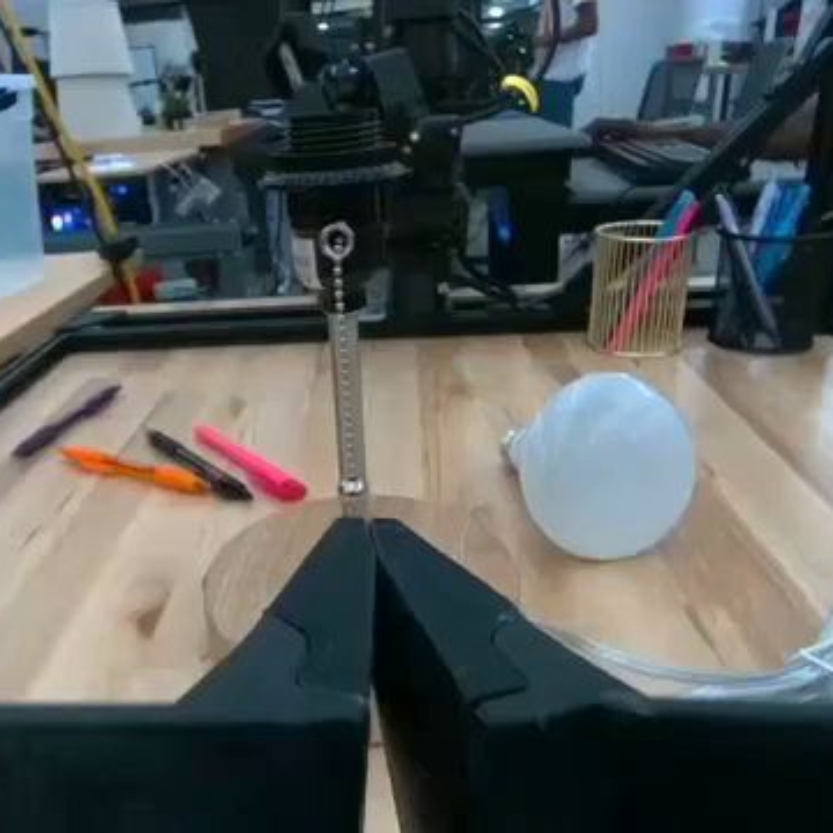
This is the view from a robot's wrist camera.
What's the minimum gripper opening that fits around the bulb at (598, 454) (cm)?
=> 8.3 cm
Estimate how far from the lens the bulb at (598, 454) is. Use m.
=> 0.356 m
